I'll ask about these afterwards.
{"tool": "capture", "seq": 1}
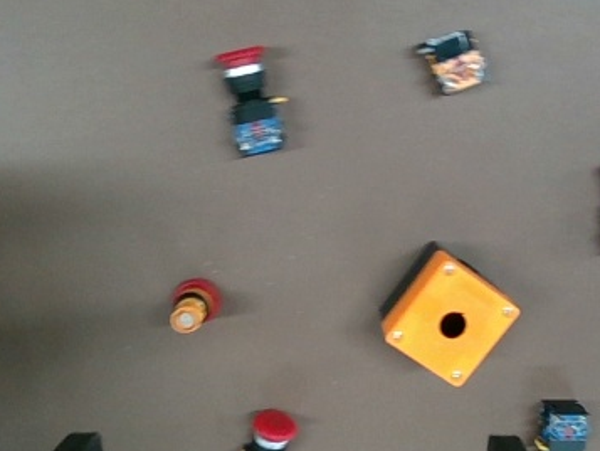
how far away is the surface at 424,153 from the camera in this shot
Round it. 0.52 meters
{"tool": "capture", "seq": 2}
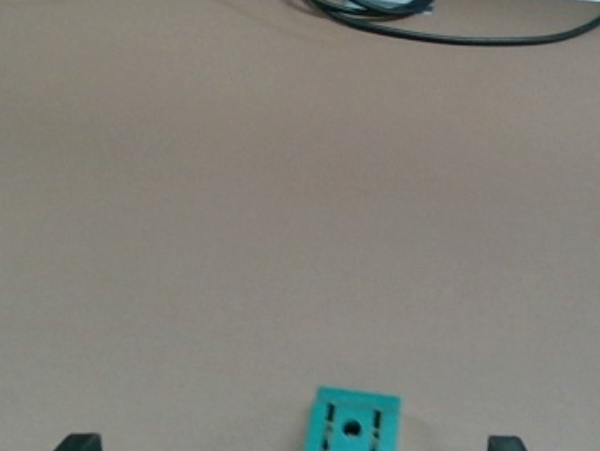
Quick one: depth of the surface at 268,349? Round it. 0.37 meters
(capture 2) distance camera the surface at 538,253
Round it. 0.40 meters
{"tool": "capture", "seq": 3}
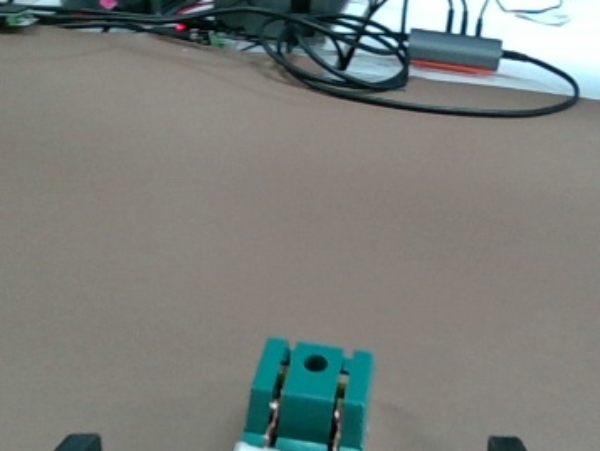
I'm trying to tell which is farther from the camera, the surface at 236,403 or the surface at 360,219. the surface at 360,219
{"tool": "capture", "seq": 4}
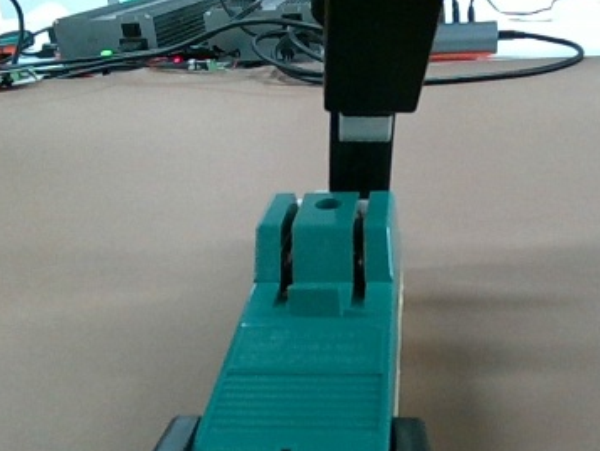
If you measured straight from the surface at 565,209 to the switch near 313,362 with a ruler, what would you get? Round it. 0.18 meters
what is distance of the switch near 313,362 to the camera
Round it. 0.16 meters
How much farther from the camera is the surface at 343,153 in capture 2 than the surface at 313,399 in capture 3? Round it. 0.24 meters
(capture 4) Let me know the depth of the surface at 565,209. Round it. 0.29 meters
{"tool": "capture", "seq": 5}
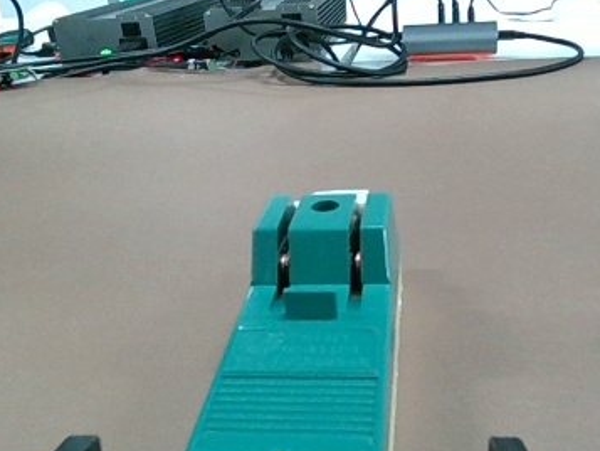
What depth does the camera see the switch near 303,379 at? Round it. 0.16 meters
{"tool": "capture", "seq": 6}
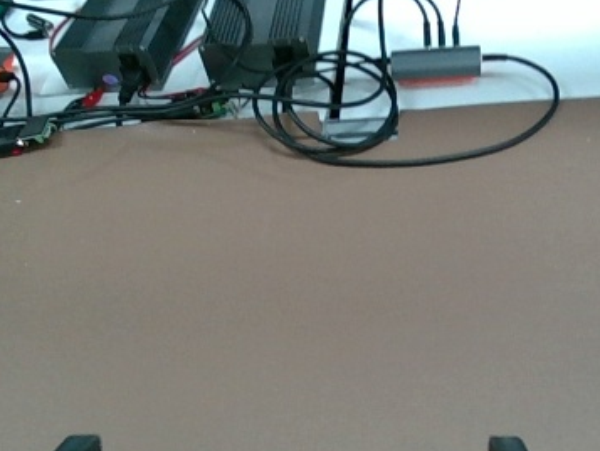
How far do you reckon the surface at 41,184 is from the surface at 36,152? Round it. 0.06 meters
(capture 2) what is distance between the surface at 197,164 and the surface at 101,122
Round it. 0.09 meters
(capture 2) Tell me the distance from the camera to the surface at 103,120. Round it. 0.50 meters
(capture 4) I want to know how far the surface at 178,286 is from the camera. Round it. 0.27 meters
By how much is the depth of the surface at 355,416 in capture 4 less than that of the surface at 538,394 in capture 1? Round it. 0.42 meters
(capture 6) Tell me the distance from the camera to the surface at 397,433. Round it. 0.45 meters
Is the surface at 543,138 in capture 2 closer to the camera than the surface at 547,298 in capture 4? no
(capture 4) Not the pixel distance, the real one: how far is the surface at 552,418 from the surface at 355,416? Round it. 0.07 meters
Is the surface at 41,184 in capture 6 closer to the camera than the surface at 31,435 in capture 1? no
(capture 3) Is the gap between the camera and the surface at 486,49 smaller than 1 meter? yes
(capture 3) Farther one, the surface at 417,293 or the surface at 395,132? the surface at 395,132
